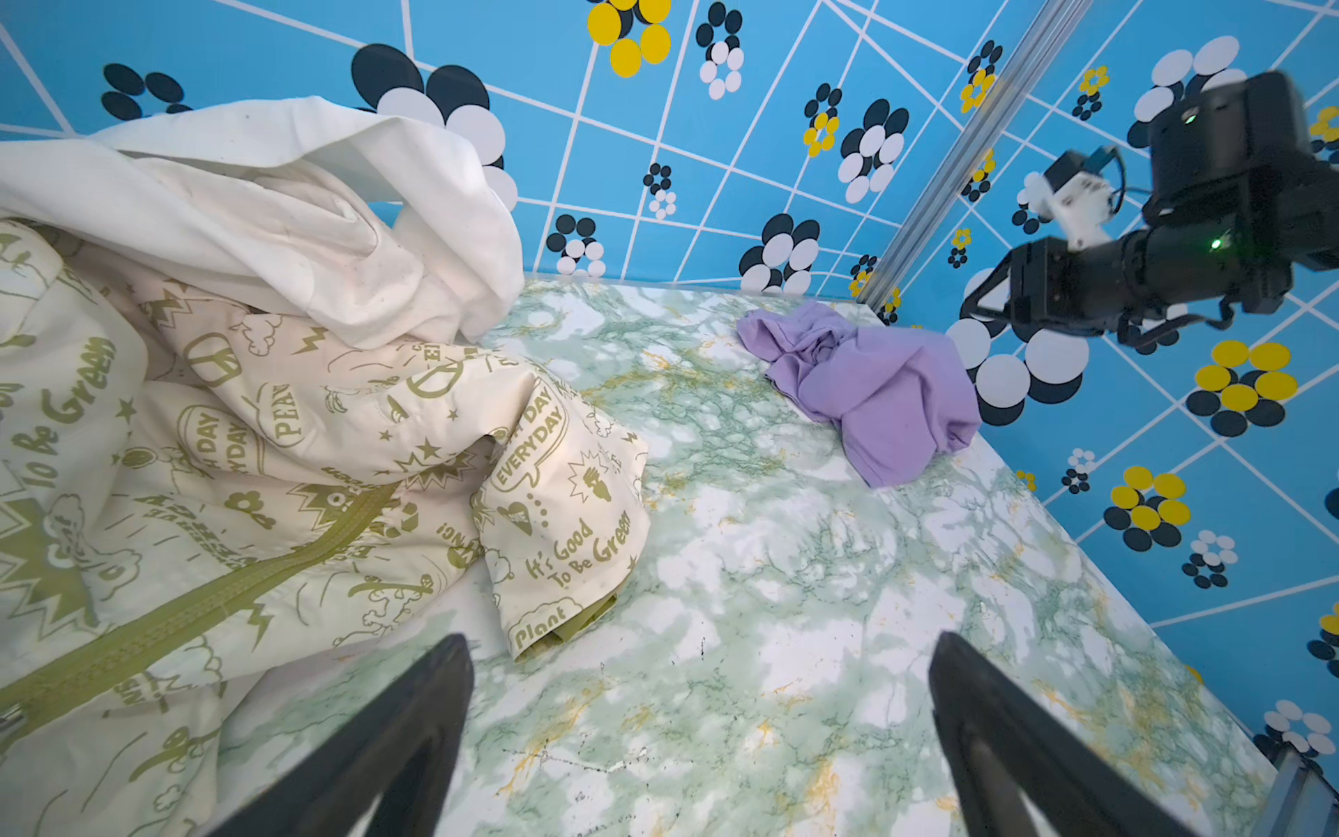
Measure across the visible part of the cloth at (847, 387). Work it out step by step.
Actual size ≈ 16.6 cm
Edge pixels: (813, 420), (910, 328)
Size in the image = √((910 - 813)² + (420 - 328)²) = 134 px
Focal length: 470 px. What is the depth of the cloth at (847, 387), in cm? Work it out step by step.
Distance from the camera = focal length × actual size / size in the image = 470 × 16.6 / 134 = 58.2 cm
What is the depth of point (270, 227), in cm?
25.0
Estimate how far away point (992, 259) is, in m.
0.73
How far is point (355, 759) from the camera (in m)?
0.07
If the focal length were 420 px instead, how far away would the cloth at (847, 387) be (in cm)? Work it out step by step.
Distance from the camera = focal length × actual size / size in the image = 420 × 16.6 / 134 = 52.0 cm
